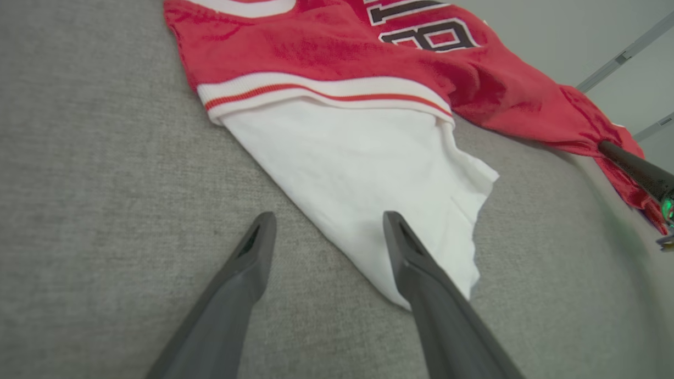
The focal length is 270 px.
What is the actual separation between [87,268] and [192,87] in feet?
0.249

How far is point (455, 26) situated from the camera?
192 millimetres

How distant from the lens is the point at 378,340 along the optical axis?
103 millimetres

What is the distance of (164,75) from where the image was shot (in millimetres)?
114

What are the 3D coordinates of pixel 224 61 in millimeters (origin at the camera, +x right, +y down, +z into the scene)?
(-50, -58, 122)

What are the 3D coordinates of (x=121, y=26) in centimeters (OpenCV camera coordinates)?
(-9.8, -7.4, 11.9)

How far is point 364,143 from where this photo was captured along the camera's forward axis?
0.130 m

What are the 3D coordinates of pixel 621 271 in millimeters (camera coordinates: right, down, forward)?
(272, 78, 240)

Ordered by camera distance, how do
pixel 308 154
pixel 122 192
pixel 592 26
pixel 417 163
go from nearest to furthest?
pixel 122 192 < pixel 308 154 < pixel 417 163 < pixel 592 26

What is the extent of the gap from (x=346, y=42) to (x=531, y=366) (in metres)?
0.202

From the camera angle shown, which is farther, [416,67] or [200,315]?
[416,67]

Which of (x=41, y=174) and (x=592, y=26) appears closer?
(x=41, y=174)

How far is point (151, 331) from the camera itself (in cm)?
7.3

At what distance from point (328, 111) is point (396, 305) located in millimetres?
94

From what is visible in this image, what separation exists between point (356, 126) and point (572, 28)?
1003 mm

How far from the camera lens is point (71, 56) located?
0.100 metres

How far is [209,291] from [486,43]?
225mm

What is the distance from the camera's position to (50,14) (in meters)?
0.107

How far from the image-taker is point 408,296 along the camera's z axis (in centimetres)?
7.8

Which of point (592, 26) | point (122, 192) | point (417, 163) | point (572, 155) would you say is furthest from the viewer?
point (592, 26)

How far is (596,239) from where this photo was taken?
24.1 centimetres

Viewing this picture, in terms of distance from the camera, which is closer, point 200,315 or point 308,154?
point 200,315

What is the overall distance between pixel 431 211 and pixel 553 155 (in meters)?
0.244
